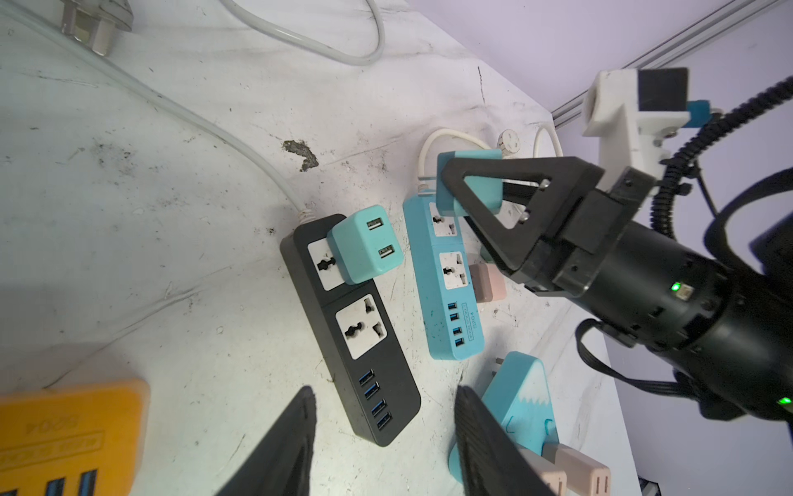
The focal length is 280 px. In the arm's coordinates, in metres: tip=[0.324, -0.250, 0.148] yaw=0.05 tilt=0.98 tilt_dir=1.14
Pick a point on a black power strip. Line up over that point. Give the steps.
Black power strip: pixel (356, 331)
Spot straight below the gripper: (280, 382)
Offset right in the image ≈ 0.043 m
Offset up in the image ≈ 0.032 m
Image right, in the arm's axes = (cos(yaw), sin(yaw)) = (cos(0.05), sin(0.05)) = (0.999, 0.050)
Image up, in the arm's axes = (-sin(yaw), cos(yaw)) = (-0.050, 0.999)
Move = offset right × image right + offset up × image up = 0.043 × (0.999, 0.050) + 0.032 × (-0.050, 0.999) = (0.041, 0.034) m
Goal = tip + move = (0.324, -0.250) + (0.041, 0.034) = (0.365, -0.216) m
Length of the move = √(0.041² + 0.034²) = 0.053 m
Lined up already (within 0.02 m)? 0.053 ≥ 0.02, so no
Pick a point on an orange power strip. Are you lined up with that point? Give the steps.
Orange power strip: pixel (72, 433)
Spot straight below the gripper: (280, 382)
Offset right in the image ≈ -0.092 m
Offset up in the image ≈ -0.012 m
Image right, in the arm's axes = (cos(yaw), sin(yaw)) = (cos(0.05), sin(0.05)) = (0.999, 0.050)
Image up, in the arm's axes = (-sin(yaw), cos(yaw)) = (-0.050, 0.999)
Move = offset right × image right + offset up × image up = -0.092 × (0.999, 0.050) + (-0.012) × (-0.050, 0.999) = (-0.091, -0.017) m
Goal = tip + move = (0.324, -0.250) + (-0.091, -0.017) = (0.233, -0.267) m
Length of the move = √((-0.091)² + (-0.017)²) = 0.093 m
Lined up (within 0.02 m)? 0.093 ≥ 0.02, so no
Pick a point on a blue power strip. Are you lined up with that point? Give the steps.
Blue power strip: pixel (450, 296)
Spot straight below the gripper: (280, 382)
Offset right in the image ≈ 0.142 m
Offset up in the image ≈ 0.066 m
Image right, in the arm's axes = (cos(yaw), sin(yaw)) = (cos(0.05), sin(0.05)) = (0.999, 0.050)
Image up, in the arm's axes = (-sin(yaw), cos(yaw)) = (-0.050, 0.999)
Move = offset right × image right + offset up × image up = 0.142 × (0.999, 0.050) + 0.066 × (-0.050, 0.999) = (0.139, 0.073) m
Goal = tip + move = (0.324, -0.250) + (0.139, 0.073) = (0.463, -0.177) m
Length of the move = √(0.139² + 0.073²) = 0.157 m
Lined up (within 0.02 m)? 0.157 ≥ 0.02, so no
